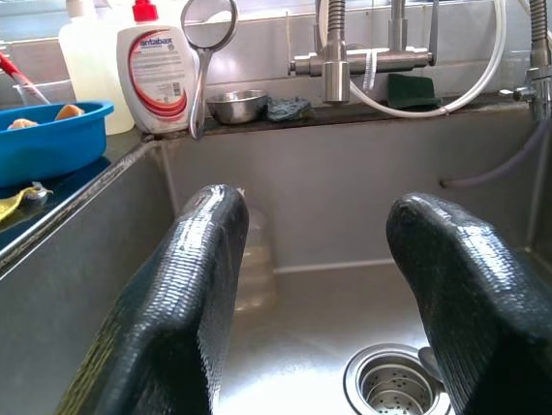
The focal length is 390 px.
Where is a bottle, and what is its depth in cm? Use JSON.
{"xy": [155, 58], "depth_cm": 47.5}
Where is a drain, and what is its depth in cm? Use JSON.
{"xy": [387, 381], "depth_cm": 41.4}
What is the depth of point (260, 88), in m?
0.543
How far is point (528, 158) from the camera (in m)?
0.528
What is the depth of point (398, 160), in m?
0.525
